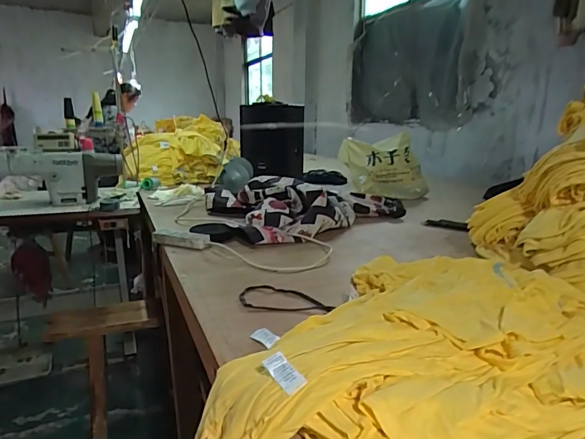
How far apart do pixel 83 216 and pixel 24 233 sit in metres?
0.279

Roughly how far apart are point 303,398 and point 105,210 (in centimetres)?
138.7

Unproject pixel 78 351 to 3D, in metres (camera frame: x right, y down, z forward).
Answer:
(-0.936, 0.578, 1.829)

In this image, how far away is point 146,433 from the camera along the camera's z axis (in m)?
1.590

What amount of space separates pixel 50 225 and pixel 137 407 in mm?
822

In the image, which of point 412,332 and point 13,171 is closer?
point 412,332

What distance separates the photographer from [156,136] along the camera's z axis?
227.8cm

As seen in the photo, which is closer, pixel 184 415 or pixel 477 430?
pixel 477 430

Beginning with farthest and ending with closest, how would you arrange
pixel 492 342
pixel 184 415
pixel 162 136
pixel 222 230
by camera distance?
pixel 162 136 → pixel 184 415 → pixel 222 230 → pixel 492 342

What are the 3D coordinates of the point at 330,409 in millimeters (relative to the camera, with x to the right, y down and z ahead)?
(42, 212, 475)

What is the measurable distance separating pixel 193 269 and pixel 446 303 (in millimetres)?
606

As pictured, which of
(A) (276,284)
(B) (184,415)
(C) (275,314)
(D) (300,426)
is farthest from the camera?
(B) (184,415)

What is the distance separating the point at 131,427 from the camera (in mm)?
1635

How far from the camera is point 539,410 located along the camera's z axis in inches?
20.41

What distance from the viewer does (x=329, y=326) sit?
2.200 ft

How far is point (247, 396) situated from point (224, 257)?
0.626 m

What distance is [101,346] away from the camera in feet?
5.024

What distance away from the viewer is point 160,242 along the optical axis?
1.214 m

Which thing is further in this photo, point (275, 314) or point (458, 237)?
point (458, 237)

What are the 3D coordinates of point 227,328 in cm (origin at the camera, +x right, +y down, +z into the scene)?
(-11.6, 19.4, 74.6)

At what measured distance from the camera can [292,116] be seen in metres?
1.824

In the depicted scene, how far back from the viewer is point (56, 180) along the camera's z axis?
5.253 ft

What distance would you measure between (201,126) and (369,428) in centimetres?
205.2
